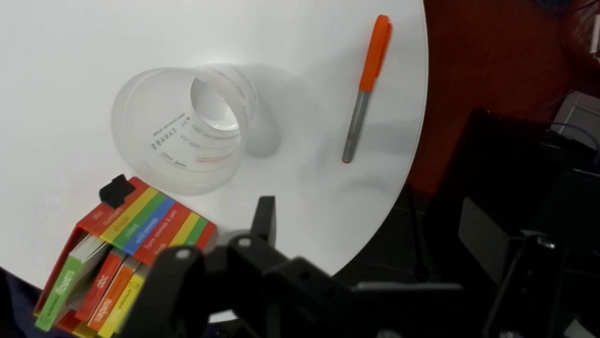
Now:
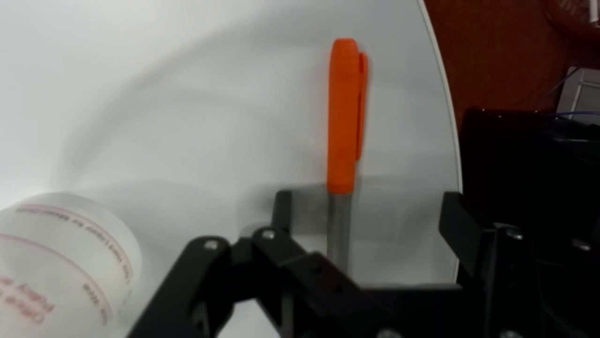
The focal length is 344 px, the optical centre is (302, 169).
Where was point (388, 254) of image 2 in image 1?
[381, 137]
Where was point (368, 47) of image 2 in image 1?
[393, 21]
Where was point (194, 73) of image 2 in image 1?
[310, 18]
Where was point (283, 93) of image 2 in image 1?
[348, 36]
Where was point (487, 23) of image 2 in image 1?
[508, 37]
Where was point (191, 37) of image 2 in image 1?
[313, 0]
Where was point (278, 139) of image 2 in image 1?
[340, 59]
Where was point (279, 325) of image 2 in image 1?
on the gripper
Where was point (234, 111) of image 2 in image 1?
[323, 40]
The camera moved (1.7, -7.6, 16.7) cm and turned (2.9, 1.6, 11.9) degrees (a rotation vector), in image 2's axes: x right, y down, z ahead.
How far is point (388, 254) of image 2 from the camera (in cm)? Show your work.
Same point in image 1: (381, 137)
Lens distortion: small
Without the rotation = (381, 137) rotated by (-2.9, -1.6, -11.9) degrees = (364, 140)
Parallax in y = 140 - 254 = -114 px
Pixels from centre = 140 - 169 = -29 px
Depth = (focal length × move down - pixels from centre × move ahead) / parallax = (344 × (-7.6) - (-29) × 16.7) / (-114) = (-2614.4 - (-484.3)) / (-114) = -2130.1 / (-114) = 18.7 cm
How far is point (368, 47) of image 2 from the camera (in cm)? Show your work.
Same point in image 1: (393, 21)
Lens distortion: small
Without the rotation = (393, 21) rotated by (-2.9, -1.6, -11.9) degrees = (351, 28)
Parallax in y = 28 - 47 = -19 px
Pixels from centre = 28 - 169 = -141 px
Depth = (focal length × move down - pixels from centre × move ahead) / parallax = (344 × (-7.6) - (-141) × 16.7) / (-19) = (-2614.4 - (-2354.7)) / (-19) = -259.7 / (-19) = 13.7 cm
